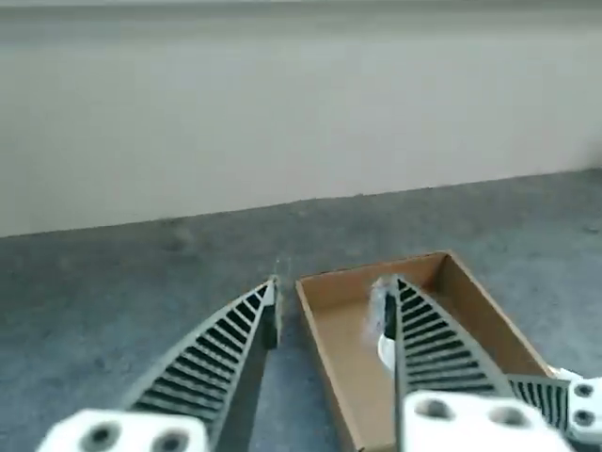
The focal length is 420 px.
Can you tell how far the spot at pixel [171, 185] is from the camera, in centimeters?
48.2 centimeters.

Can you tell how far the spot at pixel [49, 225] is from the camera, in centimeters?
47.3 centimeters.

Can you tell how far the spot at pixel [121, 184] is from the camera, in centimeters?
46.5 centimeters.

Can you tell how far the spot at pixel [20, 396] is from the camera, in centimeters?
31.7 centimeters.

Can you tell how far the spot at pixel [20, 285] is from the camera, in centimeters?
40.5 centimeters.

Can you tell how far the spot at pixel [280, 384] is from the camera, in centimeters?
32.6 centimeters.

